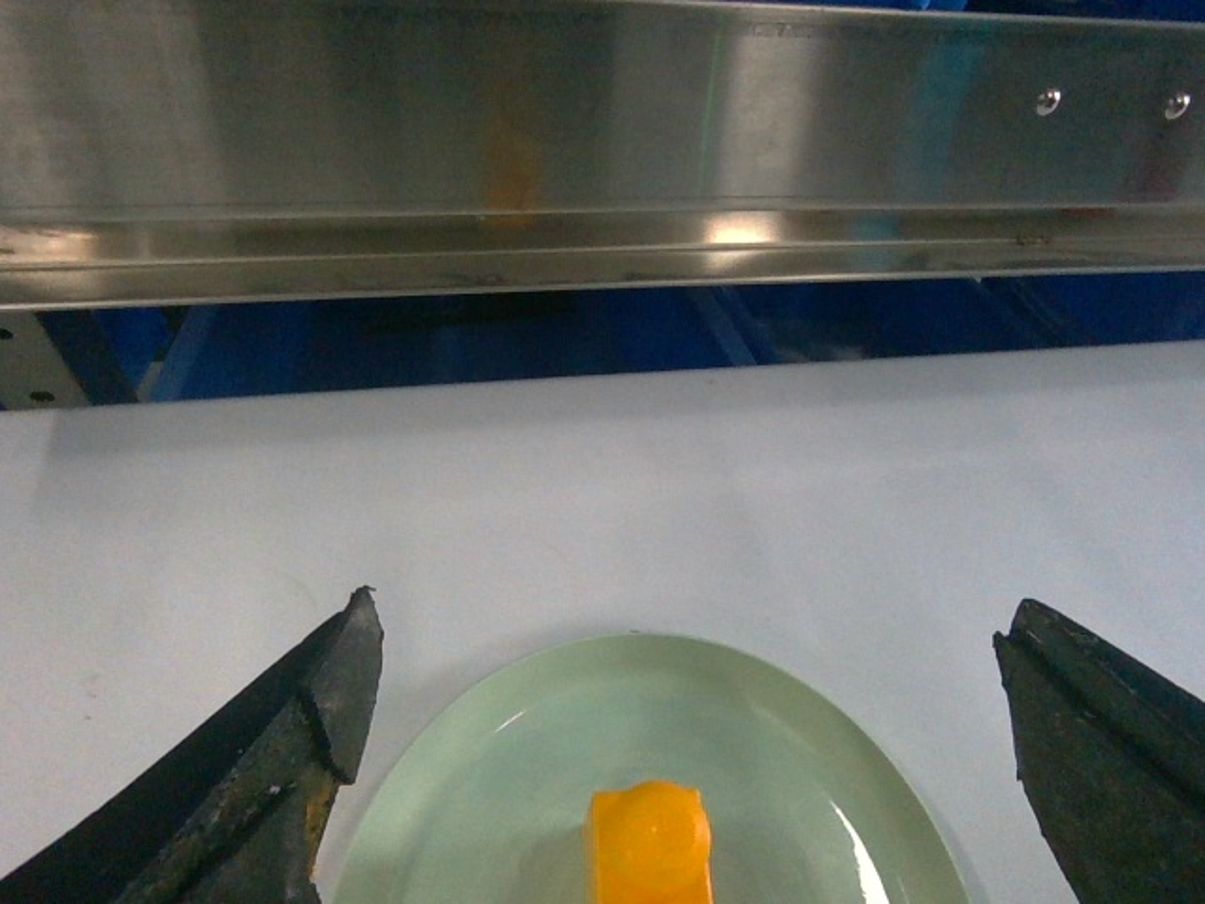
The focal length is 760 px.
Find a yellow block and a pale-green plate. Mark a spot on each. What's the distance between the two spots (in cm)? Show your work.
Yellow block: pixel (650, 844), depth: about 18.8 cm
Pale-green plate: pixel (473, 756), depth: about 24.5 cm
Gap across the image: about 5.5 cm
Depth gap = 24.5 - 18.8 = 5.7 cm
Straight-line distance = sqrt(gap across the image^2 + depth gap^2) = sqrt(5.5^2 + 5.7^2) = 7.9 cm
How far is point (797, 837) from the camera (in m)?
0.24
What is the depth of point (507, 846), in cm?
23.1
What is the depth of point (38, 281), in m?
0.27
